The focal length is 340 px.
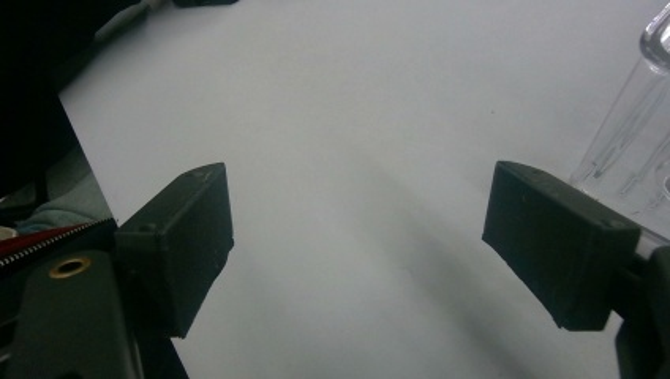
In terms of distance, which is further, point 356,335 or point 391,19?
point 391,19

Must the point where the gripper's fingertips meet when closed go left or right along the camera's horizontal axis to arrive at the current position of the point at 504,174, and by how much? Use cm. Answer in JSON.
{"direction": "right", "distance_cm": 3.7}

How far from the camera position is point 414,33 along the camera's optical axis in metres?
0.20

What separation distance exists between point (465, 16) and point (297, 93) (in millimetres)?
108

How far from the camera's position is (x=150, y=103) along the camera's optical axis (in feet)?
0.84

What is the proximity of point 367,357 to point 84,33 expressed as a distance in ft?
1.22

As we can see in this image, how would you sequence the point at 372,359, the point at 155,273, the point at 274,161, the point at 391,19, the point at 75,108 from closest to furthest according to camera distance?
the point at 155,273
the point at 372,359
the point at 274,161
the point at 391,19
the point at 75,108

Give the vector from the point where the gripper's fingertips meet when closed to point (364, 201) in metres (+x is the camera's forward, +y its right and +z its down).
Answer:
(0.052, 0.005, -0.001)

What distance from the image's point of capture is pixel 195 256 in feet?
0.25

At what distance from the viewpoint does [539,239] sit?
81mm

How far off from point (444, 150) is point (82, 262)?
144 mm

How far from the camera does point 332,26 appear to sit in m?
0.23

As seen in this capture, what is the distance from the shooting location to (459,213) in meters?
0.15

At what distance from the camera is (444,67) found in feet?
0.61

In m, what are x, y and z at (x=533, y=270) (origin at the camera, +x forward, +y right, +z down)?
(0.084, 0.049, 0.020)

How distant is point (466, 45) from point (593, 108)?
0.234ft

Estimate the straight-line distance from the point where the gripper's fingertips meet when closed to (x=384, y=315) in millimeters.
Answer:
52

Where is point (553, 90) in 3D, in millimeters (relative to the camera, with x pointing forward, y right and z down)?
(160, 103, -46)

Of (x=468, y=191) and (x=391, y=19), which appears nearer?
(x=468, y=191)

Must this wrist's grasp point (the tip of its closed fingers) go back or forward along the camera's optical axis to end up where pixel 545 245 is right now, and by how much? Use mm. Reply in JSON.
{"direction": "back", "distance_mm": 34}

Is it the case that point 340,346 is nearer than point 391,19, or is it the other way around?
point 340,346

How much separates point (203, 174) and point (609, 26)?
0.20 m

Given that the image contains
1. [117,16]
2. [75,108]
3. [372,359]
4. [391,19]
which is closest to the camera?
[372,359]

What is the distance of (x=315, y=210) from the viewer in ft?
0.56

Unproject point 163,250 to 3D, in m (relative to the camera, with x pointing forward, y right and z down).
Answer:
(0.065, -0.033, 0.012)

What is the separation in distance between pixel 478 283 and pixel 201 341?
124mm

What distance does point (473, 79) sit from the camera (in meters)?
0.18
